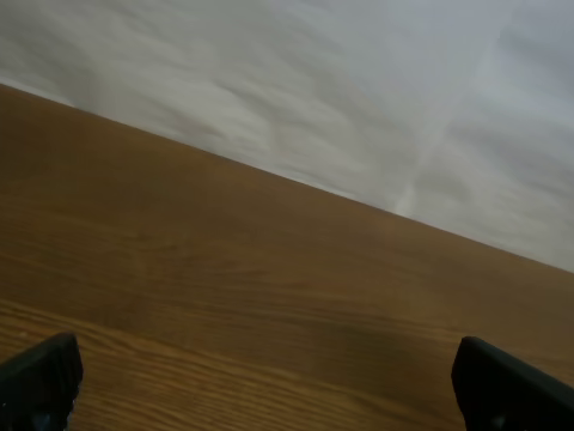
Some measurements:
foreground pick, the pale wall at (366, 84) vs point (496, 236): the pale wall at (366, 84)
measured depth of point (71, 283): 31 centimeters
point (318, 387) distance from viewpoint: 32 centimeters
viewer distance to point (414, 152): 65 centimeters
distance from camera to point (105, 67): 57 centimeters
